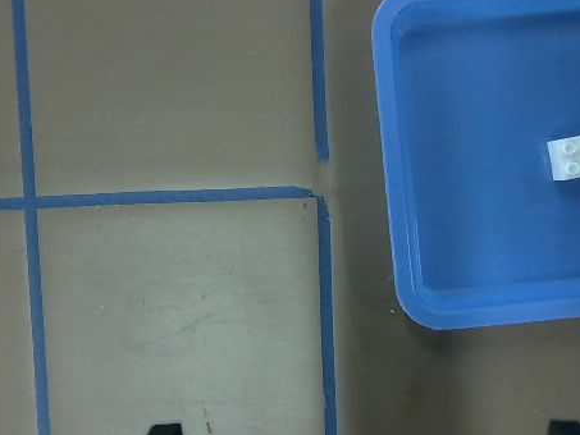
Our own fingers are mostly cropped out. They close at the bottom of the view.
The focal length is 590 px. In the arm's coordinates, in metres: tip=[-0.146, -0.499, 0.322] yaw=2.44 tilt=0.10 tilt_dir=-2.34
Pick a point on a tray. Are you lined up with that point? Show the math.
Tray: pixel (496, 65)
Spot straight below the gripper: (338, 279)
Error right in the picture ≈ 0.130 m
Error up in the picture ≈ 0.171 m
Picture right, in the arm's axes = (cos(yaw), sin(yaw)) = (cos(2.44), sin(2.44)) = (-0.764, 0.645)
Picture up, in the arm's axes = (-sin(yaw), cos(yaw)) = (-0.645, -0.764)
Move = error right × picture right + error up × picture up = 0.130 × (-0.764, 0.645) + 0.171 × (-0.645, -0.764) = (-0.210, -0.047) m
New position = tip + move = (-0.146, -0.499) + (-0.210, -0.047) = (-0.356, -0.546) m
Length of the move = √((-0.210)² + (-0.047)²) = 0.215 m
Lined up (within 0.02 m)? 0.215 ≥ 0.02, so no
